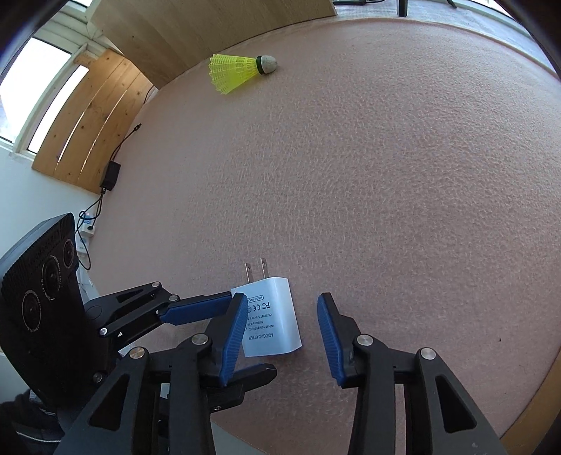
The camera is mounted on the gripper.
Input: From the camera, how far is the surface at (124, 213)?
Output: 31.6 cm
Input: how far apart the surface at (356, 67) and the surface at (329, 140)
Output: 10.5 cm
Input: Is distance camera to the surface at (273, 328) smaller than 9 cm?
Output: no
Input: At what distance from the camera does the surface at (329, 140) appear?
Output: 15.3 cm
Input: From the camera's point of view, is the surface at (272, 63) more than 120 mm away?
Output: yes
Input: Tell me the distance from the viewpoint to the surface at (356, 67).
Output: 15.5 cm
